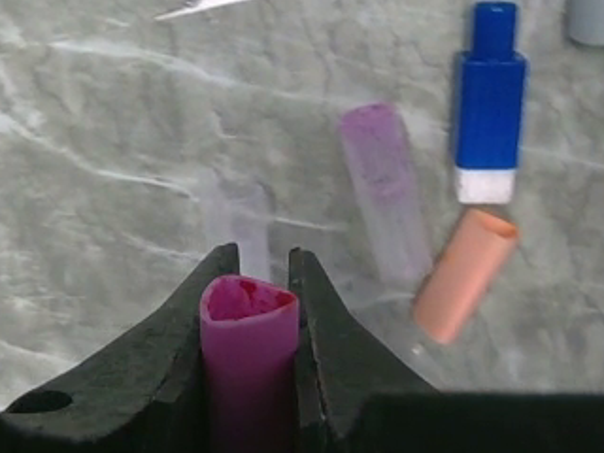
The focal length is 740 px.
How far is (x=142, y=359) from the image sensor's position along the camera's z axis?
3.55 inches

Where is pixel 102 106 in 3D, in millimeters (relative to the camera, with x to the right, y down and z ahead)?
(-44, -27, 163)

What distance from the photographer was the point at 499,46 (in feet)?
0.474

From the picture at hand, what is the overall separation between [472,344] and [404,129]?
2.31 inches

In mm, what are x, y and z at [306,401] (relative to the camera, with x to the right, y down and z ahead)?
(0, 18, 78)

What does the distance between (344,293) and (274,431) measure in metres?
0.080

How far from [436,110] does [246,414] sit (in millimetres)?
86

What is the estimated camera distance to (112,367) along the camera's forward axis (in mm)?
88

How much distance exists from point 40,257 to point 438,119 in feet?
0.328

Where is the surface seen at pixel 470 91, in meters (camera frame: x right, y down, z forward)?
(0.034, -0.027, 0.147)

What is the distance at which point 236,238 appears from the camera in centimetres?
17.6

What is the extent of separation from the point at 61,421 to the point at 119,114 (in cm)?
10.8

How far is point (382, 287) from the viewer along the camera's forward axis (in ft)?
0.589

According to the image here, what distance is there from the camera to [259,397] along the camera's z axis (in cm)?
10.0

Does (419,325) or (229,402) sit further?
(419,325)

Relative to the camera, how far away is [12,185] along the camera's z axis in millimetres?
172

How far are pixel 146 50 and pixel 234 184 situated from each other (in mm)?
36

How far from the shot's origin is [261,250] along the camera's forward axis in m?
0.176

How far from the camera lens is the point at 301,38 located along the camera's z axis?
15.5 centimetres

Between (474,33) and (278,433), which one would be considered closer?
(278,433)

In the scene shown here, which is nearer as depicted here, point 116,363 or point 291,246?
point 116,363

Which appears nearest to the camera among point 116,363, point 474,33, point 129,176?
point 116,363

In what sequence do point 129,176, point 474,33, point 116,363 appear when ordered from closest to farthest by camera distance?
point 116,363, point 474,33, point 129,176
